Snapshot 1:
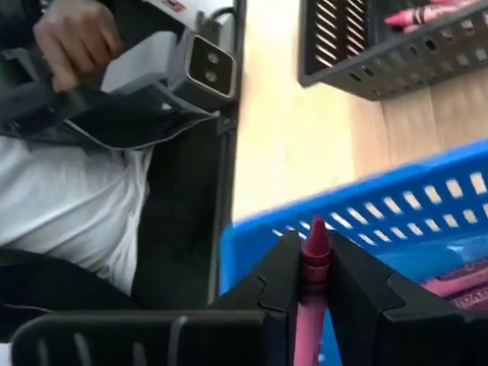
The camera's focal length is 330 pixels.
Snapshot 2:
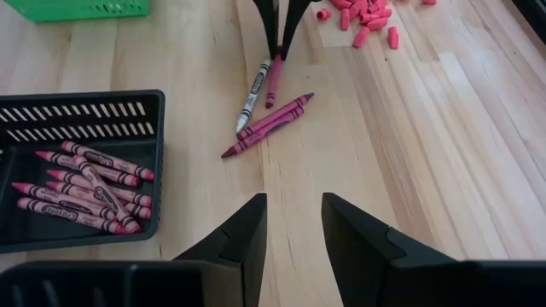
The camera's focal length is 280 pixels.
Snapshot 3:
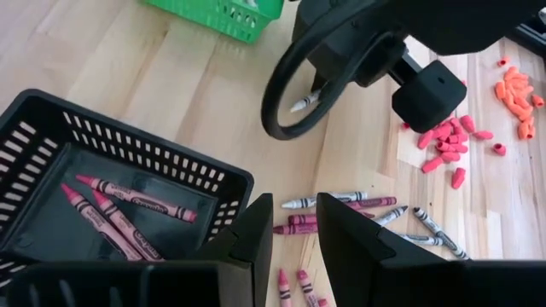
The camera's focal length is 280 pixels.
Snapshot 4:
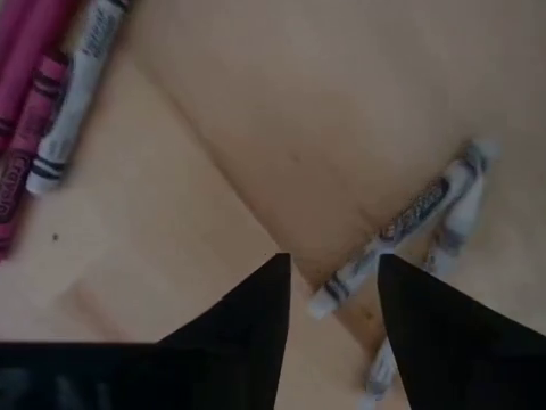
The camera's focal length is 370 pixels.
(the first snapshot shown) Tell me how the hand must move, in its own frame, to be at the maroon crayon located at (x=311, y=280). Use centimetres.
The move is 0.3cm to the left, 0.0cm down and 2.1cm back.
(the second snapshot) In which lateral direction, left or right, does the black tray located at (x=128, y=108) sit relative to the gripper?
The answer is left.
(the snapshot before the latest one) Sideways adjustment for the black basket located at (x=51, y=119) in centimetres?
It comes to 15.9cm to the left.
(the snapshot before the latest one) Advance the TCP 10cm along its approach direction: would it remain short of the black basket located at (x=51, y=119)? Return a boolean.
false
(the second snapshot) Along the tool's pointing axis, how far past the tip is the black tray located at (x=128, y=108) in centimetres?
12.2cm along the approach axis.
